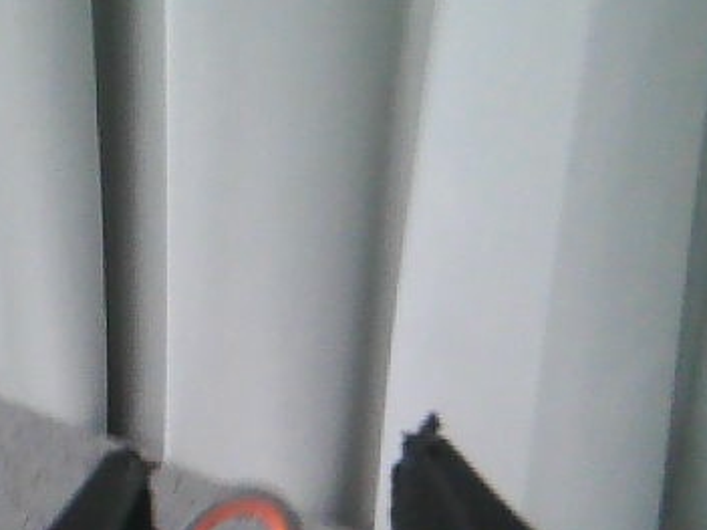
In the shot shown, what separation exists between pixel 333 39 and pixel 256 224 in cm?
9.1

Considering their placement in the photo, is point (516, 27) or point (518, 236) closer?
point (516, 27)

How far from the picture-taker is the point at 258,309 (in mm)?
463

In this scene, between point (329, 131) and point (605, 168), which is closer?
point (605, 168)

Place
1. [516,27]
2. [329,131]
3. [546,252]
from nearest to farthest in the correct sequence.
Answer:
[516,27] → [546,252] → [329,131]

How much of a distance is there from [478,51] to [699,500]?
0.23 meters

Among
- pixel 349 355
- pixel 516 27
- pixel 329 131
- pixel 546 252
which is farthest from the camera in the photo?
pixel 349 355

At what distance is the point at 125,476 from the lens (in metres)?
0.10

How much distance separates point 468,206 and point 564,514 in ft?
0.47

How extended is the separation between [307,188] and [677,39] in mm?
164

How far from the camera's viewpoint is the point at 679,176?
1.226 feet

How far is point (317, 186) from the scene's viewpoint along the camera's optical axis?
437mm

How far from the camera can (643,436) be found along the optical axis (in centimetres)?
42.1

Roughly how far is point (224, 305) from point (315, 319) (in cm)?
4.4

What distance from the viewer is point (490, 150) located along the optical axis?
38.2 cm

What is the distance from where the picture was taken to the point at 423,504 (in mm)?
96

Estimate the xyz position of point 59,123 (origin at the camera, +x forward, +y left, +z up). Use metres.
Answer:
(0.461, 0.140, 0.067)

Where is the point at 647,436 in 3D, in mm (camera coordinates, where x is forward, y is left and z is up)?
(422, -121, -71)

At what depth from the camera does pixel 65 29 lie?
1.457 feet

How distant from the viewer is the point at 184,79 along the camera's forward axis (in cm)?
41.1

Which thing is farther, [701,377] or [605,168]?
[701,377]

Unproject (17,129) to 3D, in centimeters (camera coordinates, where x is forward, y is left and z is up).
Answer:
(46.2, 16.1, 6.5)
